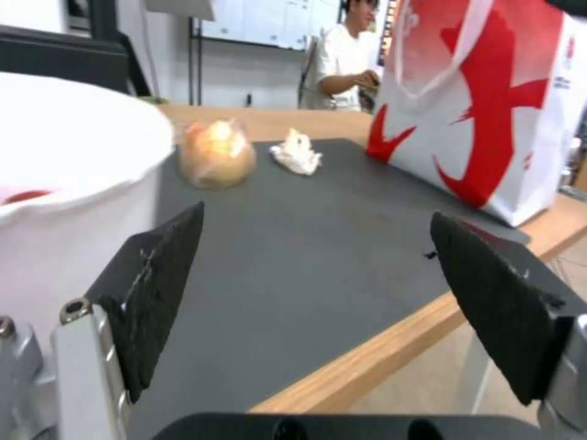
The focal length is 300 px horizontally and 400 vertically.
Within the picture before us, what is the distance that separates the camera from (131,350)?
0.248ft

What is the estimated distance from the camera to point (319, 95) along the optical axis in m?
2.301

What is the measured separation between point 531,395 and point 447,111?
0.438m

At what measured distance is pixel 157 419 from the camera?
161mm

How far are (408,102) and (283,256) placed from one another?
1.113 ft

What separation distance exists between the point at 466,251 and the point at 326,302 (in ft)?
0.529

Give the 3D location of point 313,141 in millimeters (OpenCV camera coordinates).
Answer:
(44, -127, 632)

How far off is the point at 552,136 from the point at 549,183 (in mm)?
77

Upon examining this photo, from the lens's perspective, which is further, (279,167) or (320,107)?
(320,107)

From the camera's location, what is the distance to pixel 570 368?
0.070 metres

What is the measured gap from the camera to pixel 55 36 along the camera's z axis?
48.5 centimetres

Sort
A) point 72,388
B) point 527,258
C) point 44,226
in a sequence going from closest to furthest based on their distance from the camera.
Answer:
point 72,388 → point 527,258 → point 44,226

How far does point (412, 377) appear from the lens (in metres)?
1.272

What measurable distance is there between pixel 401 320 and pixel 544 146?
13.56 inches

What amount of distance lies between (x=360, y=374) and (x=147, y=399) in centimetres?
13.6

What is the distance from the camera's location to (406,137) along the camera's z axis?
1.707 ft

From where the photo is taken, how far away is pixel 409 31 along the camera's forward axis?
470 millimetres

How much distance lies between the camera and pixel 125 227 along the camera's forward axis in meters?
0.167

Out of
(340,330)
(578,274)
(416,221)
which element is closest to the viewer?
(340,330)

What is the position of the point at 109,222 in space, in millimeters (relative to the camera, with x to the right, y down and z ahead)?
(-94, 0, 152)

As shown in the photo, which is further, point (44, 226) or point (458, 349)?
point (458, 349)

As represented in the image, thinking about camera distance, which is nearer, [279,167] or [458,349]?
[279,167]

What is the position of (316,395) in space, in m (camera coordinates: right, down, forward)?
(0.015, 0.084, 0.189)
